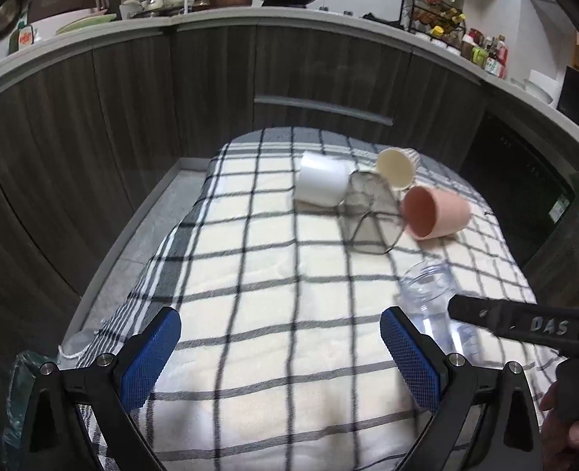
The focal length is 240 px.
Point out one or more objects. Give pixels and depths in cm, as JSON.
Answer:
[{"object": "small table", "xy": [230, 268], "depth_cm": 25.0}]

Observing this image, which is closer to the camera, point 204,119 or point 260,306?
point 260,306

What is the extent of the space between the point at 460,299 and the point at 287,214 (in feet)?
0.759

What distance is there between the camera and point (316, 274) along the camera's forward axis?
25.7 cm

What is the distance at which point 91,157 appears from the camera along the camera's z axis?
1.705ft

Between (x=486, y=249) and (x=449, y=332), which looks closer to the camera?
(x=449, y=332)

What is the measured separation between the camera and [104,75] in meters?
0.447

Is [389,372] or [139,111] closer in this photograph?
[389,372]

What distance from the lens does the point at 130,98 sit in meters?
0.613

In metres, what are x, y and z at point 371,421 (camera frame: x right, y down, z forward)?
(0.072, 0.157, 0.152)

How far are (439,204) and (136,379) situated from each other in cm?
33.4

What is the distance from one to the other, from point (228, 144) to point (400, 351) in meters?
0.454

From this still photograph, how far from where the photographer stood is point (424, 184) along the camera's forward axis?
427mm

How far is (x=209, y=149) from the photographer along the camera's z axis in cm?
109.2

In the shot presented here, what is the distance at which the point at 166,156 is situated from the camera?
0.989 m

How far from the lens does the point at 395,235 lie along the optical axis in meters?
0.272

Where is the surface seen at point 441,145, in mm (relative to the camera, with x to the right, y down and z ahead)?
(702, -414, 906)

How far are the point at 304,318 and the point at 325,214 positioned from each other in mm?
155
